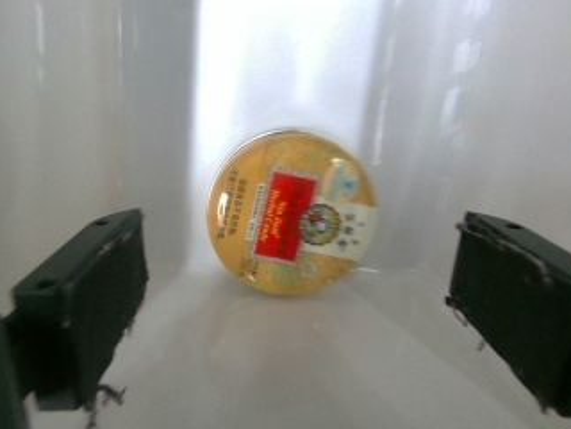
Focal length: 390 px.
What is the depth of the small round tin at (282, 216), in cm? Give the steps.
True size ≈ 7.9 cm
Edge pixels: (216, 250), (364, 175)
Size in the image = sqrt((364 - 216)^2 + (250 - 175)^2) = 166 px
Distance = focal length * true size / size in the image = 390 * 7.9 / 166 = 18.6 cm
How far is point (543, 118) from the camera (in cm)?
17.9
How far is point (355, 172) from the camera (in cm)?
18.1
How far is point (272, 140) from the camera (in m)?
0.175
